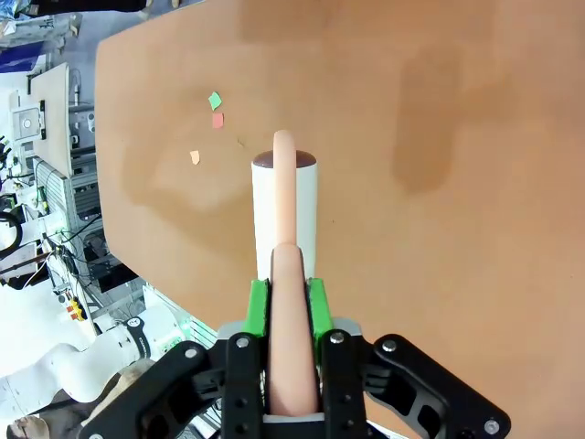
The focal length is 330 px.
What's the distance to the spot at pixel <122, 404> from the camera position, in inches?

3 inches.

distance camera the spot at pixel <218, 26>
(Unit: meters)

0.41 meters.

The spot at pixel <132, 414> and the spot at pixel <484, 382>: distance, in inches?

16 inches.

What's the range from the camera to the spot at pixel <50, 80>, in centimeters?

138 centimeters.

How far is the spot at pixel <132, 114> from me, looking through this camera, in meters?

0.60 meters.

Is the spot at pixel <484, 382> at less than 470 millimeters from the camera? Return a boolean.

True

